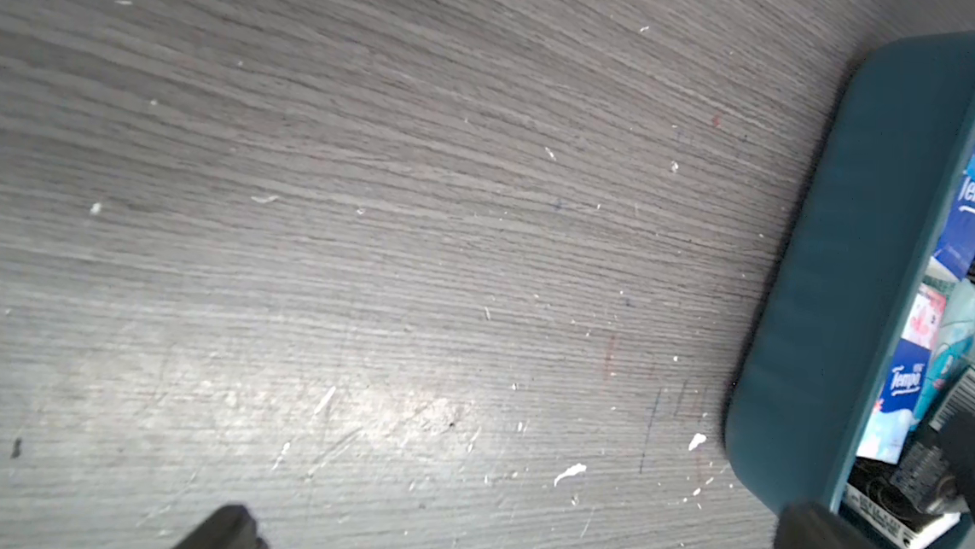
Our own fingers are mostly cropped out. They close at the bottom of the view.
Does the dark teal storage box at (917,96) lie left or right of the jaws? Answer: right
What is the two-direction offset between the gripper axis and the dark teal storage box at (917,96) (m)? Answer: right 0.171 meters, up 0.022 meters
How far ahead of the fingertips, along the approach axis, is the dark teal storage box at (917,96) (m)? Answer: 0.170 meters
